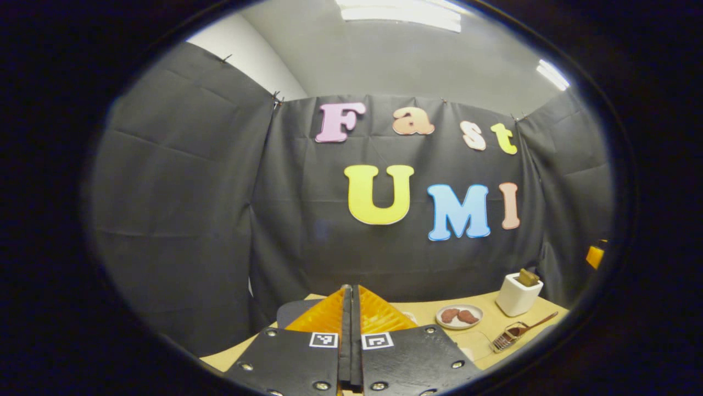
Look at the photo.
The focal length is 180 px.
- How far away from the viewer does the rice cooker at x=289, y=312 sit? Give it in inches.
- 13.4 in
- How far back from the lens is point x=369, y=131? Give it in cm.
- 97.9 cm
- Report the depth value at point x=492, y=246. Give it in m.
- 0.725 m
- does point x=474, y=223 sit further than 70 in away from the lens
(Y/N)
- N
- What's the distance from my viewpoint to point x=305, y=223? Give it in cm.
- 88.9 cm
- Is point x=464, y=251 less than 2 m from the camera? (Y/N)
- Y
